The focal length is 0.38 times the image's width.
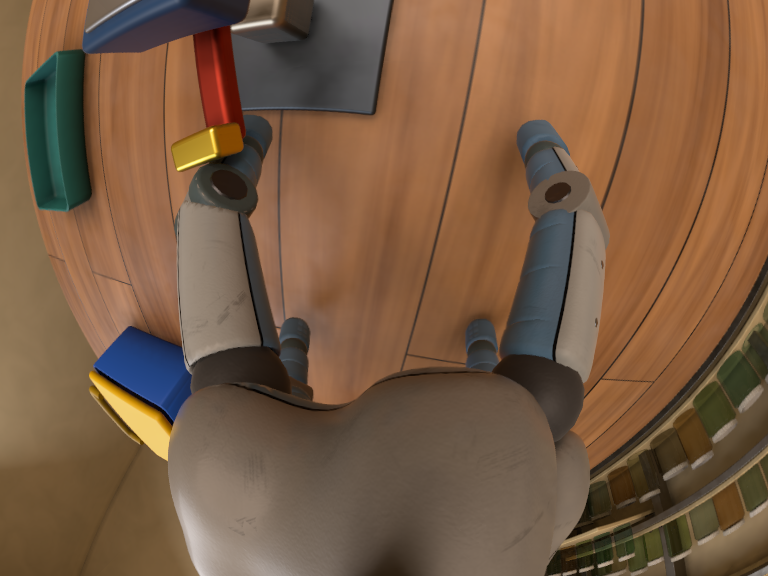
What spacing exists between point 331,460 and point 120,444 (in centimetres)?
331.2

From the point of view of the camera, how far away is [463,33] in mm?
103

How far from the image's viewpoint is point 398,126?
136 mm

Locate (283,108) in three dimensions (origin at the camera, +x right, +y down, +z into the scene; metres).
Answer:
(-0.055, -0.099, 0.131)

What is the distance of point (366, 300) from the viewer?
0.20m

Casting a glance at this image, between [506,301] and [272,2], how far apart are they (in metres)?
0.22

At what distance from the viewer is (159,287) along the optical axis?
22.6 centimetres

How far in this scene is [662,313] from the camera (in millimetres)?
171

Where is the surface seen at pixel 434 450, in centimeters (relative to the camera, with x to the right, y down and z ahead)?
(0.5, 1.8, 2.8)

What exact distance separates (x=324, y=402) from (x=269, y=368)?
0.827 ft

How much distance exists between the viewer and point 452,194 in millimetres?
153

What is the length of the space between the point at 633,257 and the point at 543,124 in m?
0.13

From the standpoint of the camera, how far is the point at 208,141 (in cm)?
6.1

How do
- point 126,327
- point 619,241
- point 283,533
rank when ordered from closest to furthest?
point 283,533 < point 619,241 < point 126,327

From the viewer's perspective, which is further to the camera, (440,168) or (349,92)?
(440,168)

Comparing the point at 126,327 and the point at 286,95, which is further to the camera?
the point at 126,327

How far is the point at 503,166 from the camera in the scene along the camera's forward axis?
0.14m

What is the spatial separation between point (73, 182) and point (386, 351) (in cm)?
34.0

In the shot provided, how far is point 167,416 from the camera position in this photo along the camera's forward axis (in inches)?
14.03

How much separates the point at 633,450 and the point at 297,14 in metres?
1.96

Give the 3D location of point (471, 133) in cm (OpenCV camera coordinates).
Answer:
(4.6, -8.2, 13.3)

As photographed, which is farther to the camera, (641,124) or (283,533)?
(641,124)

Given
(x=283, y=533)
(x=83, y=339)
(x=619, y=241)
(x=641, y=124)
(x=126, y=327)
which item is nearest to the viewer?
(x=283, y=533)
